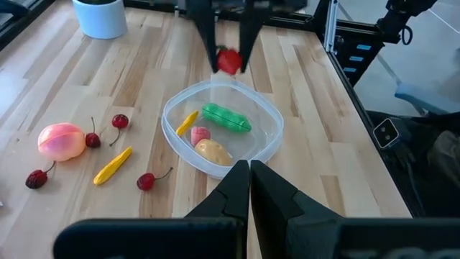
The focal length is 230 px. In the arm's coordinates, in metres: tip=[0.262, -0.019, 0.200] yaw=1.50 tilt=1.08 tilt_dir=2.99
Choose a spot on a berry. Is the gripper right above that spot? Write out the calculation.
Berry: at (228, 60)
Going straight down, the gripper lands: below the picture
Offset right in the picture ≈ -0.007 m
Offset up in the picture ≈ 0.176 m
Picture right, in the arm's axes = (cos(yaw), sin(yaw)) = (cos(1.50), sin(1.50)) = (0.071, 0.997)
Picture up, in the arm's axes = (-sin(yaw), cos(yaw)) = (-0.997, 0.071)
Move = offset right · picture right + offset up · picture up = -0.007 · (0.071, 0.997) + 0.176 · (-0.997, 0.071) = (-0.176, 0.006) m
Goal = tip + move = (0.262, -0.019) + (-0.176, 0.006) = (0.086, -0.013) m
Length of the move = √((-0.176)² + 0.006²) = 0.176 m
Lined up (within 0.02 m)? 0.176 ≥ 0.02, so no
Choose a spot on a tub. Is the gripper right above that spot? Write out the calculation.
Tub: at (267, 116)
Going straight down, the gripper lands: below the picture
Offset right in the picture ≈ 0.088 m
Offset up in the picture ≈ 0.262 m
Picture right, in the arm's axes = (cos(yaw), sin(yaw)) = (cos(1.50), sin(1.50)) = (0.071, 0.997)
Picture up, in the arm's axes = (-sin(yaw), cos(yaw)) = (-0.997, 0.071)
Move = offset right · picture right + offset up · picture up = 0.088 · (0.071, 0.997) + 0.262 · (-0.997, 0.071) = (-0.255, 0.106) m
Goal = tip + move = (0.262, -0.019) + (-0.255, 0.106) = (0.007, 0.087) m
Length of the move = √((-0.255)² + 0.106²) = 0.276 m
Lined up (within 0.02 m)? 0.276 ≥ 0.02, so no
